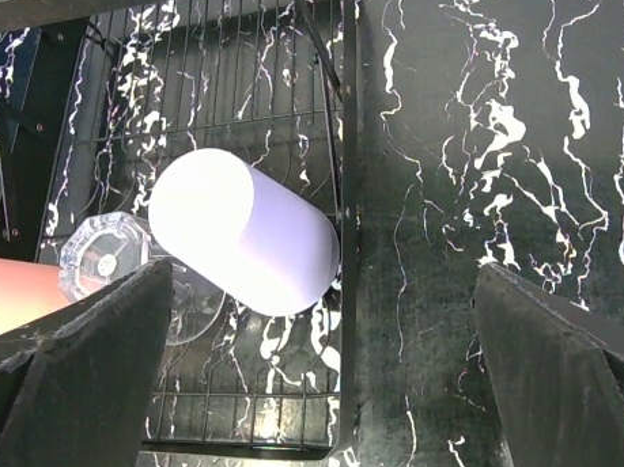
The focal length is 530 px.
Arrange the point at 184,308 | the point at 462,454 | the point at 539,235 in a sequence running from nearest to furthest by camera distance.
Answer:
the point at 462,454 < the point at 539,235 < the point at 184,308

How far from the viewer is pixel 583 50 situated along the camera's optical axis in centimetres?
39.8

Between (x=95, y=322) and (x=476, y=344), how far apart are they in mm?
307

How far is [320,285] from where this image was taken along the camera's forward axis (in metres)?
0.37

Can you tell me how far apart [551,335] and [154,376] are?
0.10m

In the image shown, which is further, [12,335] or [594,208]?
[594,208]

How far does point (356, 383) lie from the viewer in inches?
14.98

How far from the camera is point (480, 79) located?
16.38 inches

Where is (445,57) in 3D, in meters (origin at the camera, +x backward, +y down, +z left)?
(-0.430, -0.146, -0.110)

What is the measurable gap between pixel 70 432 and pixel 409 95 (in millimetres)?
386

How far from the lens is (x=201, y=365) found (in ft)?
1.37

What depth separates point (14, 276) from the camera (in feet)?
1.12

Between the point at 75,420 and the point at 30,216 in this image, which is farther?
the point at 30,216

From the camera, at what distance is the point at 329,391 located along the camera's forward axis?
38.3cm

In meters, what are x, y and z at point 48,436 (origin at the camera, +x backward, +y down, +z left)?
(-0.087, 0.033, 0.042)

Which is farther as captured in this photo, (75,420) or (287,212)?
(287,212)

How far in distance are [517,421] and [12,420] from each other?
0.315 feet

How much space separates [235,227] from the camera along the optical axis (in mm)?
267

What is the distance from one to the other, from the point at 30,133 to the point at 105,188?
7.8 cm

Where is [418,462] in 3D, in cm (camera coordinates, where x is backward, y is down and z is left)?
(-35.4, 15.0, -7.0)

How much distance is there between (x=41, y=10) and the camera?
0.735 feet

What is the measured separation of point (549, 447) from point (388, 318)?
287 millimetres

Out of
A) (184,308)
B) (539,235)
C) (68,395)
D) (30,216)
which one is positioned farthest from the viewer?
(30,216)
